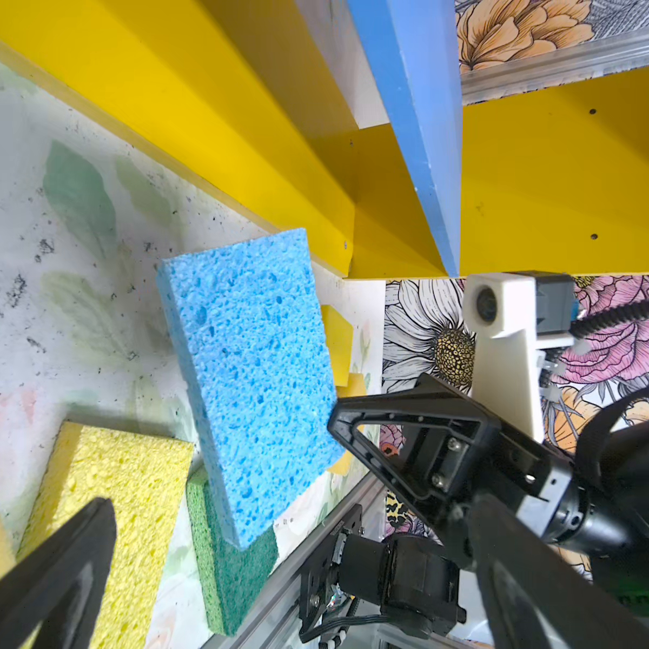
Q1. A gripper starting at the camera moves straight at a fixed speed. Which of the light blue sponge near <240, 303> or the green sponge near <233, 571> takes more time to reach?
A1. The green sponge

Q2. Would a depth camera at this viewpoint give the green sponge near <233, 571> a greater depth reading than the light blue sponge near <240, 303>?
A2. Yes

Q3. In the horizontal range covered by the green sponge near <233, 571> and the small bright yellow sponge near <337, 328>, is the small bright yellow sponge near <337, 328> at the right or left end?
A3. Right

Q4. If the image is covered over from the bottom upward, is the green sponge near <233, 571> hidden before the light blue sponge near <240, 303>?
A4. Yes

